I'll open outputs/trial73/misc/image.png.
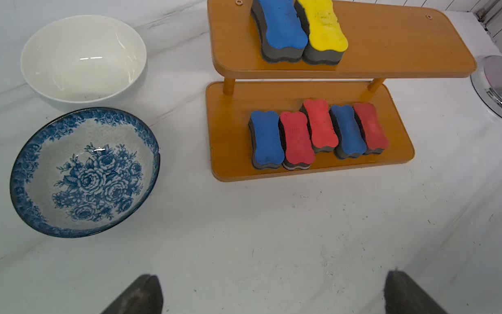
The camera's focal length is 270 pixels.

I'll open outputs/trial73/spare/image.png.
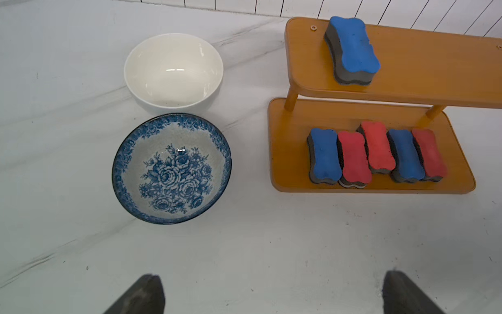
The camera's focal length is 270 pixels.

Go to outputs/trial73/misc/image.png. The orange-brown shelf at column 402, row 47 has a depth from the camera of 27.2cm.
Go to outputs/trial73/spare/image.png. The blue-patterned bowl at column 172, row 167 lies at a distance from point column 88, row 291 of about 13.7cm.
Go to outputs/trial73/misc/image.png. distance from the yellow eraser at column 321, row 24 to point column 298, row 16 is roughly 2.5cm
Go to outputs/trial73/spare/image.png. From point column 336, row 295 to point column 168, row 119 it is 26.1cm.
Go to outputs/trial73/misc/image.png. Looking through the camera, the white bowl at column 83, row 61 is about 33.8cm away.
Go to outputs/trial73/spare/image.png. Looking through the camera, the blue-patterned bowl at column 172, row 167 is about 33.9cm away.
